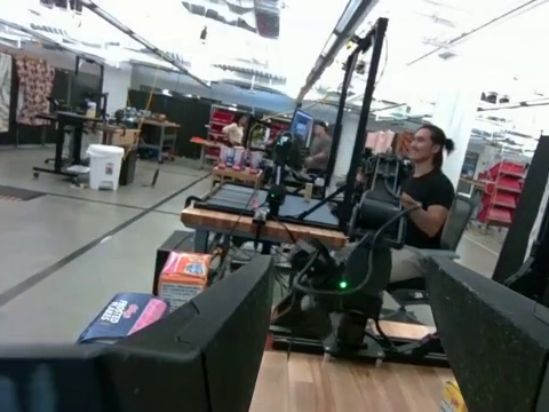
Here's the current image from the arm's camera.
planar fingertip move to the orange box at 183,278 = Left 5.3in, down 4.6in.
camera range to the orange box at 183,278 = 13.2in.
